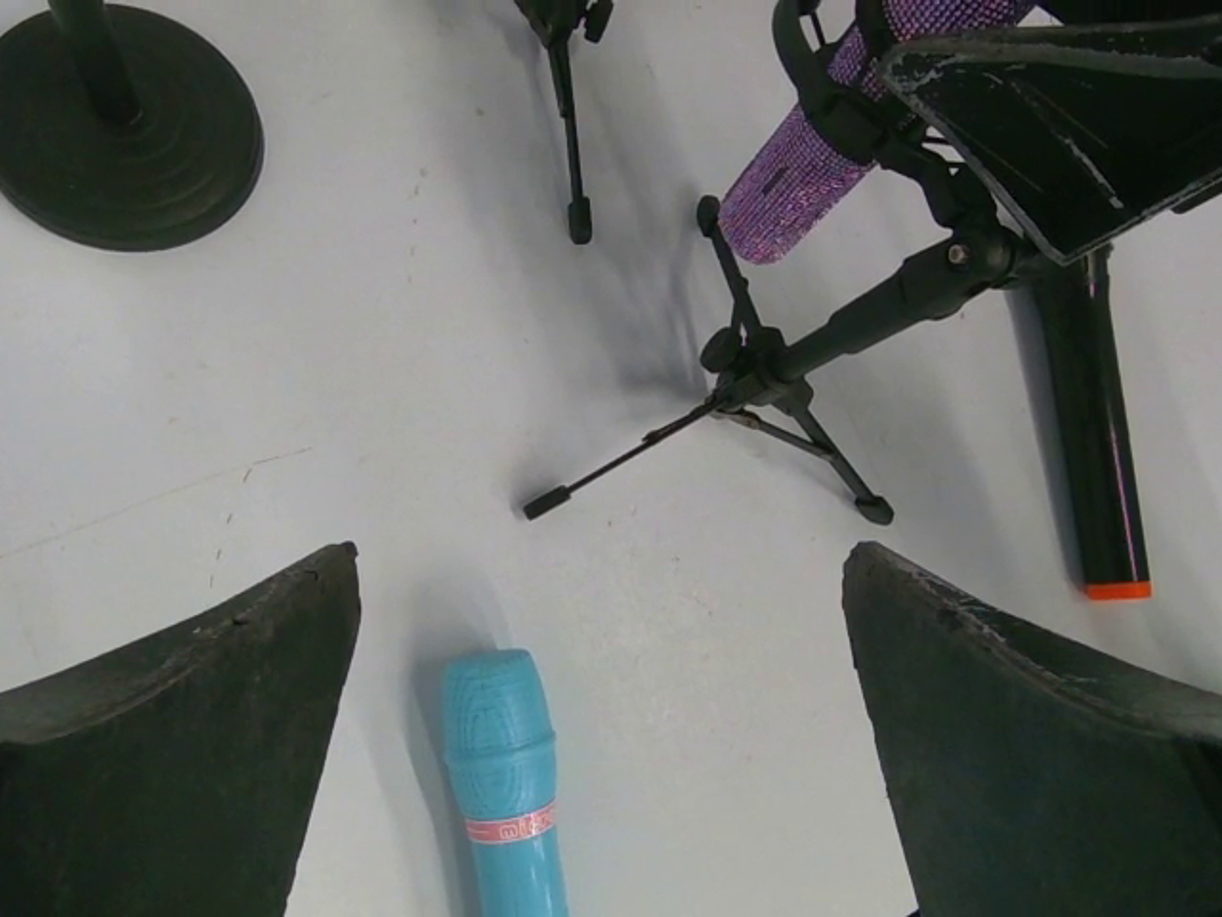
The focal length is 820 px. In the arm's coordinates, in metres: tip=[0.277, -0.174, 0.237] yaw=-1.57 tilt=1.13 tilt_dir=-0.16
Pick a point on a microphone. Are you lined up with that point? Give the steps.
Microphone: at (499, 725)
Spot straight below the gripper: (438, 618)
Error right in the image ≈ 0.020 m
Error up in the image ≈ -0.042 m
Image right, in the arm's axes = (cos(yaw), sin(yaw)) = (cos(-1.57), sin(-1.57)) = (0.001, -1.000)
Image up, in the arm's axes = (-sin(yaw), cos(yaw)) = (1.000, 0.001)
Move = error right * image right + error up * image up = 0.020 * (0.001, -1.000) + (-0.042) * (1.000, 0.001) = (-0.042, -0.020) m
Goal = tip + move = (0.277, -0.174) + (-0.042, -0.020) = (0.235, -0.194) m
Distance to move = sqrt((-0.042)^2 + (-0.020)^2) = 0.047 m
Lined up (within 0.02 m)? 0.047 >= 0.02, so no
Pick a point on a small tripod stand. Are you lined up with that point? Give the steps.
Small tripod stand: at (982, 258)
Spot straight below the gripper: (438, 618)
Error right in the image ≈ 0.137 m
Error up in the image ≈ 0.101 m
Image right, in the arm's axes = (cos(yaw), sin(yaw)) = (cos(-1.57), sin(-1.57)) = (0.001, -1.000)
Image up, in the arm's axes = (-sin(yaw), cos(yaw)) = (1.000, 0.001)
Move = error right * image right + error up * image up = 0.137 * (0.001, -1.000) + 0.101 * (1.000, 0.001) = (0.101, -0.137) m
Goal = tip + move = (0.277, -0.174) + (0.101, -0.137) = (0.378, -0.311) m
Distance to move = sqrt(0.101^2 + (-0.137)^2) = 0.170 m
Lined up (within 0.02 m)? 0.170 >= 0.02, so no
